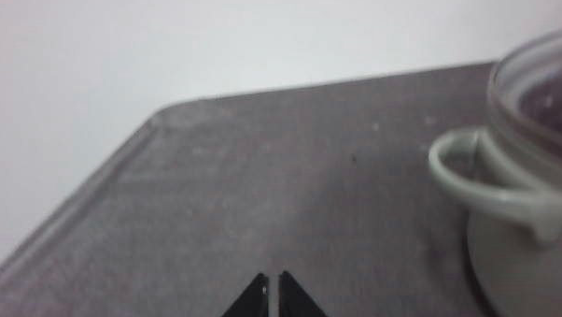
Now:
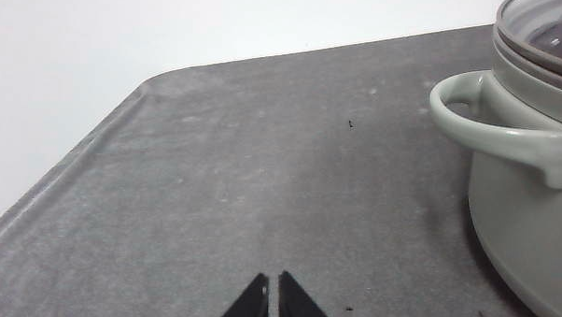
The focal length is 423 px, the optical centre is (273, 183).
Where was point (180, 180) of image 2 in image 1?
[191, 212]
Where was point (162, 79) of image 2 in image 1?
[172, 109]
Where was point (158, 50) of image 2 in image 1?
[169, 82]
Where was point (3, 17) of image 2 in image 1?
[21, 50]
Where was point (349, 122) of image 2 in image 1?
[353, 157]
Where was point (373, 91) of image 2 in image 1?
[376, 127]
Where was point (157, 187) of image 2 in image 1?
[168, 219]
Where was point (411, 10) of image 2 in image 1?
[412, 48]
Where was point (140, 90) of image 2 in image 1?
[151, 120]
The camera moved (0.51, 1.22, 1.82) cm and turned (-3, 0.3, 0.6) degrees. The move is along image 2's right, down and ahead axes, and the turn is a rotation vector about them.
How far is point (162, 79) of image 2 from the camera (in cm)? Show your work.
In image 1: (172, 109)
Lens distortion: small
Corrected for the turn = (172, 109) rotated by (3, -0.3, -0.6) degrees = (168, 87)
Disparity in y = 87 - 79 = 8 px, too small to triangulate
Depth by eye: about 77.2 cm
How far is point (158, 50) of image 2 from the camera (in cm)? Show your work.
In image 1: (169, 82)
Lens distortion: small
Corrected for the turn = (169, 82) rotated by (3, -0.3, -0.6) degrees = (164, 59)
Disparity in y = 59 - 50 = 9 px, too small to triangulate
Depth by eye: about 75.2 cm
